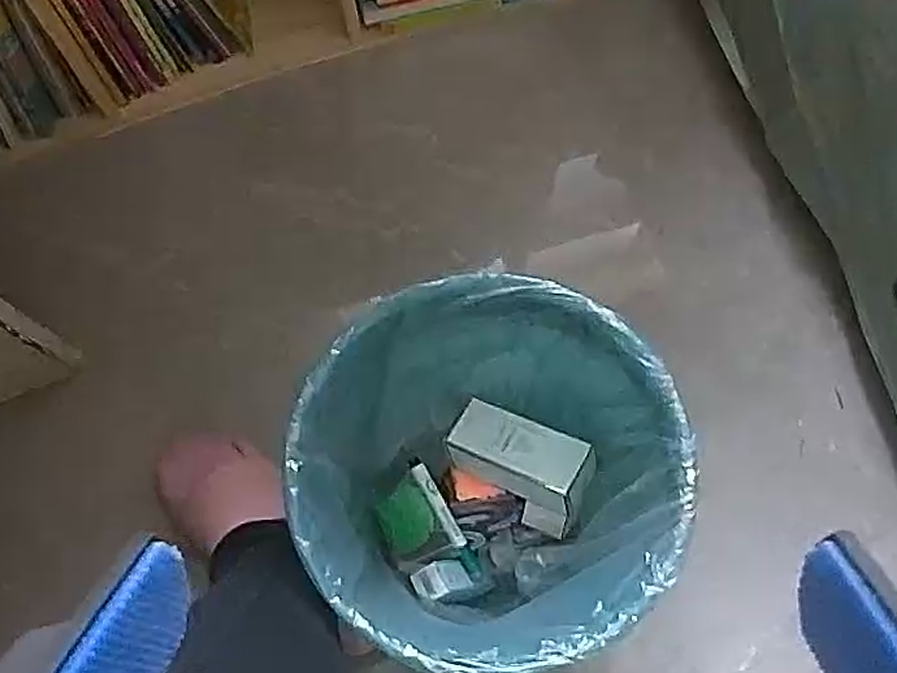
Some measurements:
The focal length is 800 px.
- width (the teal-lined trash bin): 245 mm
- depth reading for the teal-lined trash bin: 558 mm
